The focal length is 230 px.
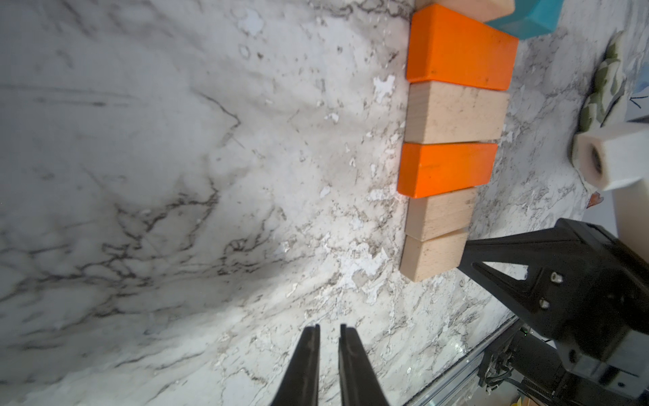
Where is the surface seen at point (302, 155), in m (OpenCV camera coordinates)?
(-0.011, -0.022, 0.103)

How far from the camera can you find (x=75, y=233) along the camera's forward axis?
0.07m

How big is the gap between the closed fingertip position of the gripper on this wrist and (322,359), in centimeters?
6.9

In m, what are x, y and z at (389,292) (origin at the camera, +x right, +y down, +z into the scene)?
(0.047, 0.060, 0.170)

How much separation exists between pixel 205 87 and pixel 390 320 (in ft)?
0.60

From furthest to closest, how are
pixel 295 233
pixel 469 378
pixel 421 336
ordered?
pixel 469 378 > pixel 421 336 > pixel 295 233

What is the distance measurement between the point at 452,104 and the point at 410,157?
1.42 inches

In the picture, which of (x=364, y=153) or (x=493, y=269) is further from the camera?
(x=493, y=269)

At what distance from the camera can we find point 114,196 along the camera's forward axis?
0.237ft

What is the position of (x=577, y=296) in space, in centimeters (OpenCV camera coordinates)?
(15.8, 5.3, 14.3)

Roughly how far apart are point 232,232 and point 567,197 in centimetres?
51.3

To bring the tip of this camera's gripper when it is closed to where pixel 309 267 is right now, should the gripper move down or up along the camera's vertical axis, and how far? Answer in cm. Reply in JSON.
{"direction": "up", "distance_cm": 2.0}

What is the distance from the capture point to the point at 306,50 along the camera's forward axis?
0.301ft

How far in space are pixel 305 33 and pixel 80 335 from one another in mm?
130

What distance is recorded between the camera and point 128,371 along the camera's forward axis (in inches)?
3.49

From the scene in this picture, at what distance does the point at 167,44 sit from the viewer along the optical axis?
0.228 ft

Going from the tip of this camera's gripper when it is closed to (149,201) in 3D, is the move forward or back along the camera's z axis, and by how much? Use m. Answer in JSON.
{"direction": "back", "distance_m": 0.018}

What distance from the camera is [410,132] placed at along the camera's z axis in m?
0.13

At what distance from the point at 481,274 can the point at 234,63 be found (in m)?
0.21

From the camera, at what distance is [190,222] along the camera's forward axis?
86mm

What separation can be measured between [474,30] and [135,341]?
0.21m

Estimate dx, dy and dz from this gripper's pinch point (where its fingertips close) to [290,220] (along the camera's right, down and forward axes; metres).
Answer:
(-0.018, -0.045, 0.014)

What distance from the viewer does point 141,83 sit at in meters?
0.07

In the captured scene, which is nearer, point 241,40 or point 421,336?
point 241,40

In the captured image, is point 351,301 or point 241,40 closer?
point 241,40

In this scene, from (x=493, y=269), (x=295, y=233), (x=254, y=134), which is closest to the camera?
(x=254, y=134)

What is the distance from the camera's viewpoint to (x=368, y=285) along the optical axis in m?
0.15
